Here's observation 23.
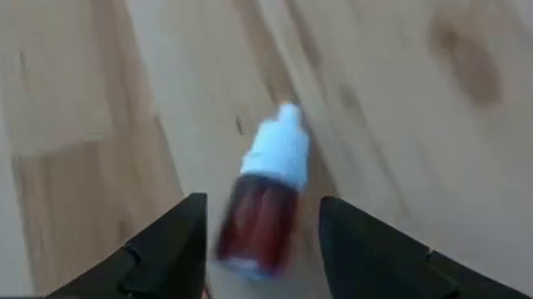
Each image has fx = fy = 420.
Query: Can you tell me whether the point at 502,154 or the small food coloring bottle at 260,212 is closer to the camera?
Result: small food coloring bottle at 260,212
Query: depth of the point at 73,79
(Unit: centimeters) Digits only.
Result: 12.6
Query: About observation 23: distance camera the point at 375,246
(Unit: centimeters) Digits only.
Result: 7.9
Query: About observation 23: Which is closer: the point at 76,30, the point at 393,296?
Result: point at 393,296
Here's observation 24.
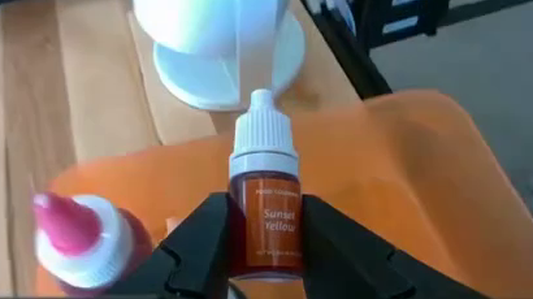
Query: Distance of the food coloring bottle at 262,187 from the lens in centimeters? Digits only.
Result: 10.2
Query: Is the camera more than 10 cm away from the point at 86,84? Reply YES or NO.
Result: YES
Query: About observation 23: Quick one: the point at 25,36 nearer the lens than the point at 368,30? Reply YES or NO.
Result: YES
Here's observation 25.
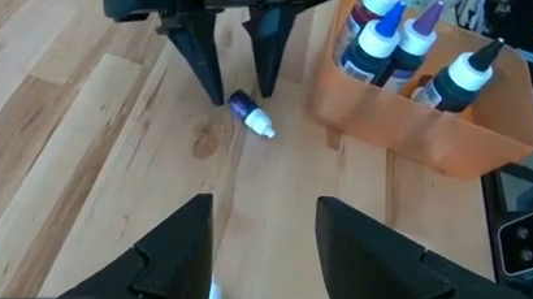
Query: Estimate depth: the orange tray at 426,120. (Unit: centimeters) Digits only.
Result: 34.6
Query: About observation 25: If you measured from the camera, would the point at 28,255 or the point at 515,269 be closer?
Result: point at 28,255
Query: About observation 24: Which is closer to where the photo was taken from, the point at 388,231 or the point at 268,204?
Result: point at 268,204
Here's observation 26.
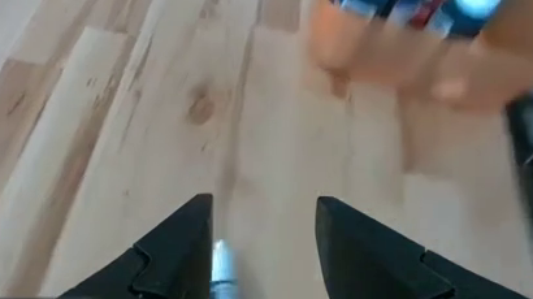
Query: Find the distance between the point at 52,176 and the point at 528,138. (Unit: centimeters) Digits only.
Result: 35.9
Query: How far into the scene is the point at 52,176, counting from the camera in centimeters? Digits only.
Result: 26.3
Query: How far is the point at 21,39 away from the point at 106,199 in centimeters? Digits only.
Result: 15.6
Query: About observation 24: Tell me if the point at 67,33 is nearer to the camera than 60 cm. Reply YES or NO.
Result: YES
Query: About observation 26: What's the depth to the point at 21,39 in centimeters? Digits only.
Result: 31.3
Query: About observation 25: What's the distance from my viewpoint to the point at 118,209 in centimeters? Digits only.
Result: 28.3
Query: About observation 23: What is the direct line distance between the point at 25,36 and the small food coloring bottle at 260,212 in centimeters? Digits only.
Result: 9.5
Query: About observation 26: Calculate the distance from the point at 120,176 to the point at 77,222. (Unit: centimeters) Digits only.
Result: 4.0
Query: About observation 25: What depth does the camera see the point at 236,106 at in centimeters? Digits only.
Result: 35.3
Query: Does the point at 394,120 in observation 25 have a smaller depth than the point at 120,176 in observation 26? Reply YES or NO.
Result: NO
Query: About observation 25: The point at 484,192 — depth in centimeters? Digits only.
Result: 39.6
